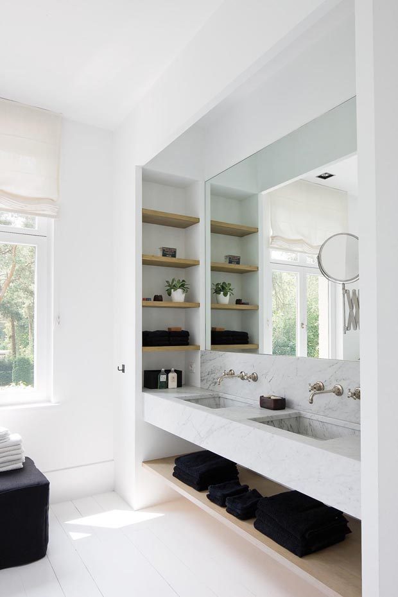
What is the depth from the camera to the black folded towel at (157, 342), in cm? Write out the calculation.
Edge pixels: (142, 342), (168, 341)
Physical size across the line of sight ≈ 18.3 cm
Apparent size = √((168 − 142)² + (342 − 341)²) = 26 px
Focal length ≈ 440 px
Distance = focal length × physical size / apparent size = 440 × 18.3 / 26 = 309.7 cm
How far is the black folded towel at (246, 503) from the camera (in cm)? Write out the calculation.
Edge pixels: (226, 499), (260, 499)
Physical size across the line of sight ≈ 16.4 cm
Apparent size = 260 − 226 = 34 px
Distance = focal length × physical size / apparent size = 440 × 16.4 / 34 = 212.2 cm
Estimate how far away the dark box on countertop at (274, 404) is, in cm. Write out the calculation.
Edge pixels: (259, 401), (286, 404)
Physical size across the line of sight ≈ 14.5 cm
Apparent size = √((286 − 259)² + (404 − 401)²) = 27 px
Distance = focal length × physical size / apparent size = 440 × 14.5 / 27 = 236.3 cm
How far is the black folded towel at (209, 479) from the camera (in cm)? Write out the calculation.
Edge pixels: (174, 477), (238, 474)
Physical size across the line of sight ≈ 36.6 cm
Apparent size = √((238 − 174)² + (477 − 474)²) = 64 px
Distance = focal length × physical size / apparent size = 440 × 36.6 / 64 = 251.6 cm
